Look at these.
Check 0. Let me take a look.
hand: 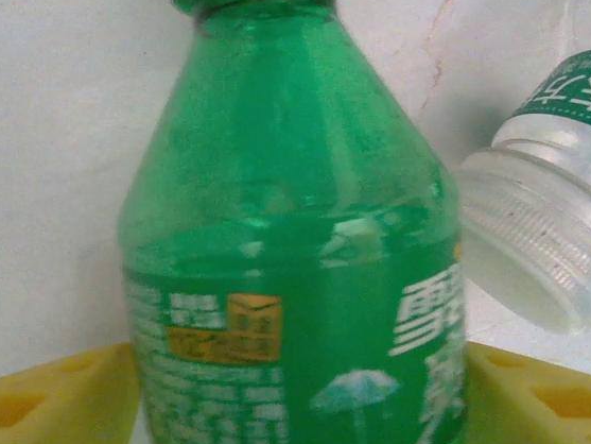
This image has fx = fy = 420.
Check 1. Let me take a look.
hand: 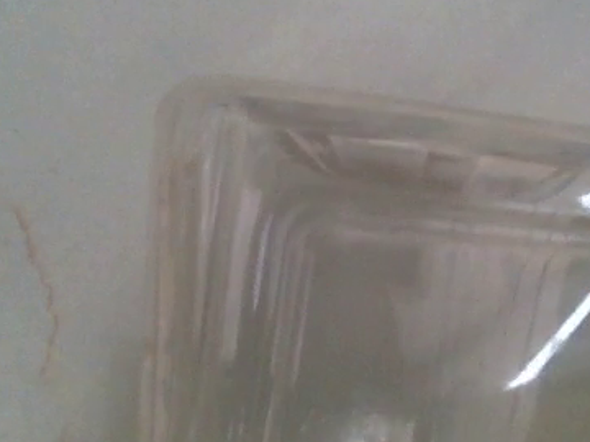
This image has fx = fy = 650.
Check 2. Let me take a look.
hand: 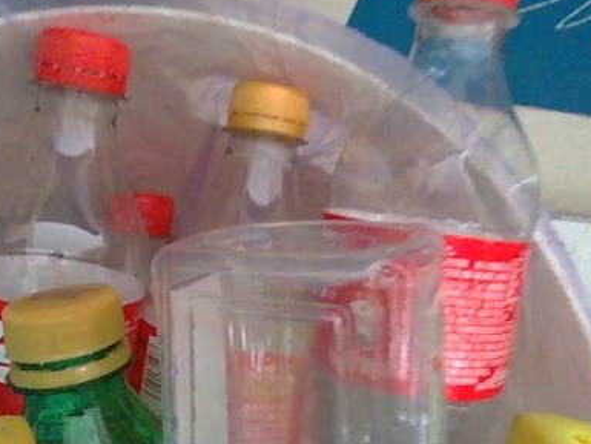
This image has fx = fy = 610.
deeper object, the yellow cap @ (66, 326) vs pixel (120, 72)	Pixel (120, 72).
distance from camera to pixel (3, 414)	172mm.
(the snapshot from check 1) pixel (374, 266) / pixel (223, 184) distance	33mm.
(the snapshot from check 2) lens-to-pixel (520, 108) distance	488mm.
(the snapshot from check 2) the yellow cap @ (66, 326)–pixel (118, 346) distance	16mm.
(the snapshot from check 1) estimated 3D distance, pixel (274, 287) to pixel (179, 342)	21mm.
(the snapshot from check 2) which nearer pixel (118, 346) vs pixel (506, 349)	Pixel (118, 346).
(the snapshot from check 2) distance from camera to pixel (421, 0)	183mm.
